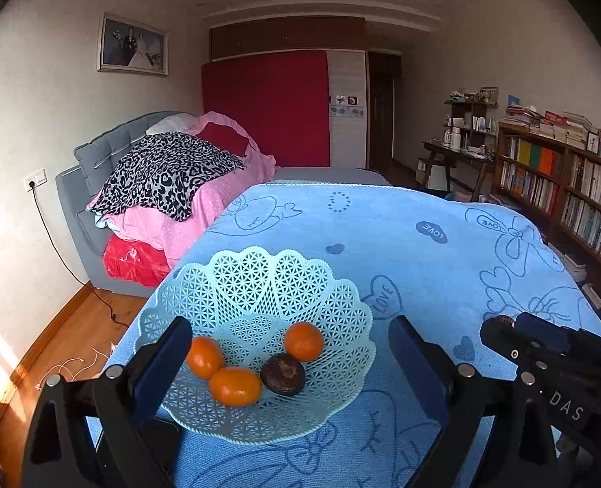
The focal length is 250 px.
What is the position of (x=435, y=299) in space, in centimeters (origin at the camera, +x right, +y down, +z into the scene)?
(18.2, 7.3, 29.4)

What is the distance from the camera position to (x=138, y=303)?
4.172 ft

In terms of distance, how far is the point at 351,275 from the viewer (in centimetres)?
34.1

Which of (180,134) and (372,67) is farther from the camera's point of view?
(372,67)

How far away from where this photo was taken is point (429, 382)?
0.070 m

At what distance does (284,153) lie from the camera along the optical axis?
3339 millimetres

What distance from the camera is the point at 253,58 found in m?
2.792

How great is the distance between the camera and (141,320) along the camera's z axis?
0.188m

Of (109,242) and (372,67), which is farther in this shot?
(372,67)

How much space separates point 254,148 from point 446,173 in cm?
244.5

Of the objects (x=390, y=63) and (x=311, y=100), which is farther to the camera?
(x=390, y=63)

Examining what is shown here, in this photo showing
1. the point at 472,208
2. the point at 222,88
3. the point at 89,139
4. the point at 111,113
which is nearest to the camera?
the point at 472,208

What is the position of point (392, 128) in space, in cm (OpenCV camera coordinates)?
(211.3, -263.7, 501.2)

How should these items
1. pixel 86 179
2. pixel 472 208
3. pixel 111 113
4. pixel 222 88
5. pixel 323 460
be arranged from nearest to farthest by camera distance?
pixel 323 460, pixel 472 208, pixel 86 179, pixel 111 113, pixel 222 88

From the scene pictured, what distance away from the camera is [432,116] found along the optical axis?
122.22 inches

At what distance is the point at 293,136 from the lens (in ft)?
10.639

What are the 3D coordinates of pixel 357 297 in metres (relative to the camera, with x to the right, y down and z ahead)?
(0.056, 0.052, 0.235)

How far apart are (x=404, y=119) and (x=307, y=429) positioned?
537.8 cm

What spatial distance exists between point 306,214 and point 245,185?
1.032 metres

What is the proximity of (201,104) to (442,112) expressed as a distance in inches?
136.26

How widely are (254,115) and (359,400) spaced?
3.602 m

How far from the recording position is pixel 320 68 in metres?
2.817

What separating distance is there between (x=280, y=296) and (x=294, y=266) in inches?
1.52
